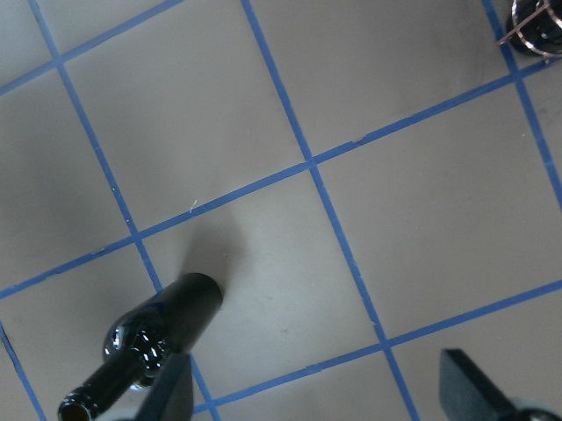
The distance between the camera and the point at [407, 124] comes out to 0.463 m.
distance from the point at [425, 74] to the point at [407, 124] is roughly 0.058 m
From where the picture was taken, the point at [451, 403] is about 0.135 m away.
